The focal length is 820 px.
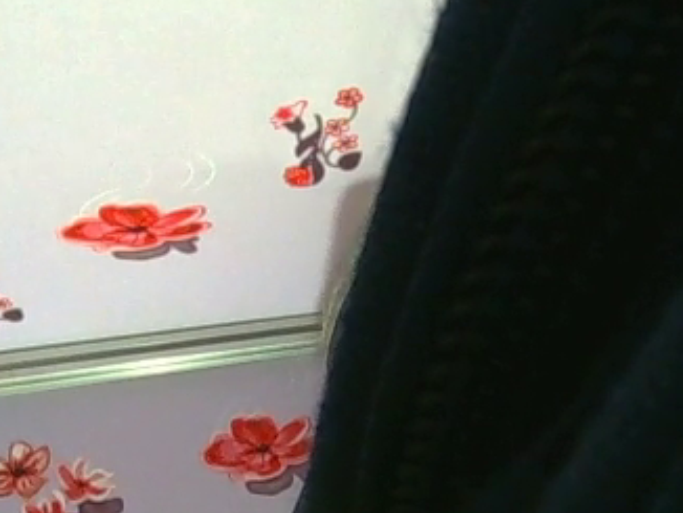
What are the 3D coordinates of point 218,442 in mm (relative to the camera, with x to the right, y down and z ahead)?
(-125, 191, 822)

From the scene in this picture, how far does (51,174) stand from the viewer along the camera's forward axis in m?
0.599

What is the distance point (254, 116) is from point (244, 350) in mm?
345

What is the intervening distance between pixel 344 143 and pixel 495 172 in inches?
22.55

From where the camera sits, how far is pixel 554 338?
0.229 ft

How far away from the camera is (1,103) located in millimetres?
531

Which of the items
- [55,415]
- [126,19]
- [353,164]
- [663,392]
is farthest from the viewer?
[55,415]

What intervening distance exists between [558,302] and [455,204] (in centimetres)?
1.2

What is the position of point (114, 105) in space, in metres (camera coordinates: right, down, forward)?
(-0.151, -0.099, 0.553)

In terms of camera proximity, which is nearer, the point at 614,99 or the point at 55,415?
the point at 614,99

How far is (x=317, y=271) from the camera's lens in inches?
31.42

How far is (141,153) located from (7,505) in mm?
391

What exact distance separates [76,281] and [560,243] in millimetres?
705

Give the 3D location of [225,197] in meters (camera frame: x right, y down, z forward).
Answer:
(-0.093, -0.046, 0.666)

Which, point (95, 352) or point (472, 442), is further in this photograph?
point (95, 352)

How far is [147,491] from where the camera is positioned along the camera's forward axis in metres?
0.788

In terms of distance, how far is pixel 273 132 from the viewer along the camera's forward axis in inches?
24.00

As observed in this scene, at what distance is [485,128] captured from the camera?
6.8 cm

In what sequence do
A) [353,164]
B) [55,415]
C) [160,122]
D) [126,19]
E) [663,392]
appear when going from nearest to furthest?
[663,392]
[126,19]
[160,122]
[353,164]
[55,415]

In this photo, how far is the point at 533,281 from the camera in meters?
0.069

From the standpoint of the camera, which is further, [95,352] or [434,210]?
[95,352]

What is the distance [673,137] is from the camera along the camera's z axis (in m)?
0.066
